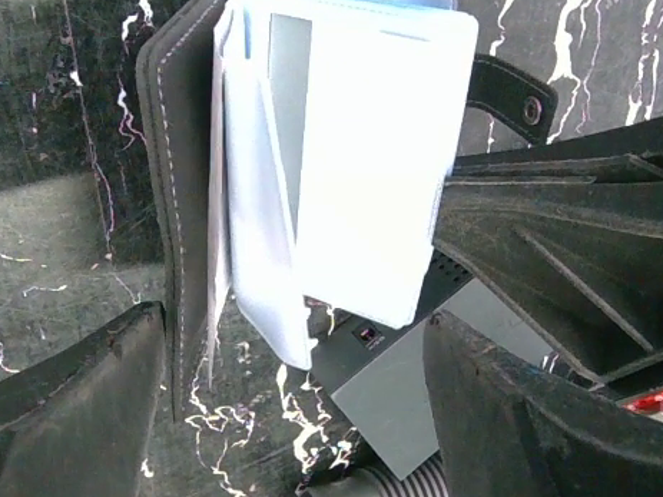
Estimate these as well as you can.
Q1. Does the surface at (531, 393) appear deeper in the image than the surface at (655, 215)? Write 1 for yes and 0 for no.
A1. 0

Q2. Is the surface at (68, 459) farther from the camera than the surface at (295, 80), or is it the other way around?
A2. the surface at (295, 80)

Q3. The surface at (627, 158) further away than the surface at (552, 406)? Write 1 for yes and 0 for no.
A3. 1

